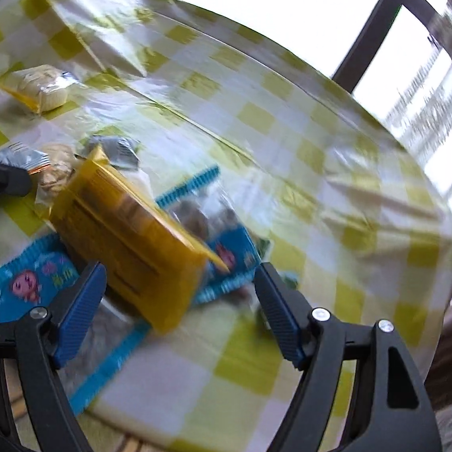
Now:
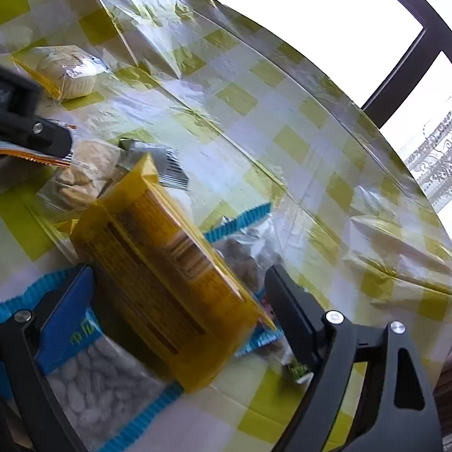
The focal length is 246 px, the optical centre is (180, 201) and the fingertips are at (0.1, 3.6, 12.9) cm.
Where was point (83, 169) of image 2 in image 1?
[58, 166]
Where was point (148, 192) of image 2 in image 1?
[99, 172]
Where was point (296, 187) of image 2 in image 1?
[264, 156]
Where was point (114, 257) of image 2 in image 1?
[80, 225]
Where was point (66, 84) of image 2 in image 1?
[43, 99]
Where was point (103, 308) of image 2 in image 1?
[81, 261]
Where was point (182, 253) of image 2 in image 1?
[128, 211]
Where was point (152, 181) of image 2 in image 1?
[102, 163]
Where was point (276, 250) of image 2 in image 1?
[229, 206]
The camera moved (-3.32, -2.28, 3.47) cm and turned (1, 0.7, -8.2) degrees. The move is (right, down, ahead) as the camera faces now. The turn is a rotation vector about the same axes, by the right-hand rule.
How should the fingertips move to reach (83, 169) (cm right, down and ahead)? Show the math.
Same point in image 1: (58, 166)
Lens distortion: too large to triangulate
Depth ≈ 15.8 cm
Right of the camera ≈ -6.7 cm
Down from the camera ≈ -2.2 cm
Offset = (right, down, depth) − fingertips = (-6.7, -2.2, 15.8) − (0.1, 3.6, 12.9) = (-6.8, -5.8, 2.9) cm
Between the fingers? no
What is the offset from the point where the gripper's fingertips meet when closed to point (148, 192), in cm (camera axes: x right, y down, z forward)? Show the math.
Same point in image 1: (99, 172)
Lens distortion: too large to triangulate
Depth ≈ 11.3 cm
Right of the camera = (x − centre x) × depth ÷ focal length = (148 − 180) × 11.3 ÷ 246 = -1.5 cm
Down from the camera = (y − centre y) × depth ÷ focal length = (192 − 201) × 11.3 ÷ 246 = -0.4 cm
Offset = (right, down, depth) − fingertips = (-1.5, -0.4, 11.3) − (0.1, 3.6, 12.9) = (-1.6, -4.0, -1.6) cm
Between the fingers? no
